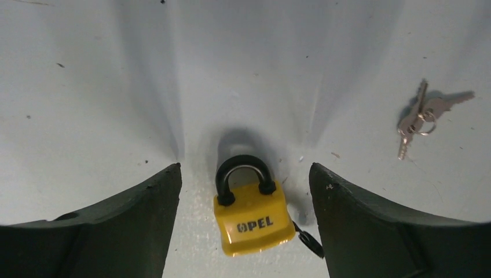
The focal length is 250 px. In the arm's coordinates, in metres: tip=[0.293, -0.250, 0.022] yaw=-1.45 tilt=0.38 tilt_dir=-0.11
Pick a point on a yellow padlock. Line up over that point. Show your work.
Yellow padlock: at (256, 226)
Spot straight below the gripper: (244, 171)
Gap right in the picture ≈ 0.006 m
Gap up in the picture ≈ -0.030 m
Picture right, in the arm's axes = (cos(yaw), sin(yaw)) = (cos(-1.45), sin(-1.45)) = (0.121, -0.993)
Picture up, in the arm's axes = (-sin(yaw), cos(yaw)) = (0.993, 0.121)
Move = gap right × picture right + gap up × picture up = 0.006 × (0.121, -0.993) + (-0.030) × (0.993, 0.121) = (-0.029, -0.010) m
New position = tip + move = (0.293, -0.250) + (-0.029, -0.010) = (0.264, -0.260) m
Distance to move = √((-0.029)² + (-0.010)²) = 0.031 m
Lined up before the move (within 0.02 m)? 0.031 ≥ 0.02, so no
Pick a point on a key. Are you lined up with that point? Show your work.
Key: at (439, 105)
Spot straight below the gripper: (244, 171)
Gap right in the picture ≈ 0.116 m
Gap up in the picture ≈ 0.035 m
Picture right, in the arm's axes = (cos(yaw), sin(yaw)) = (cos(-1.45), sin(-1.45)) = (0.121, -0.993)
Picture up, in the arm's axes = (-sin(yaw), cos(yaw)) = (0.993, 0.121)
Move = gap right × picture right + gap up × picture up = 0.116 × (0.121, -0.993) + 0.035 × (0.993, 0.121) = (0.049, -0.111) m
New position = tip + move = (0.293, -0.250) + (0.049, -0.111) = (0.342, -0.361) m
Distance to move = √(0.049² + (-0.111)²) = 0.121 m
Lined up (within 0.02 m)? 0.121 ≥ 0.02, so no
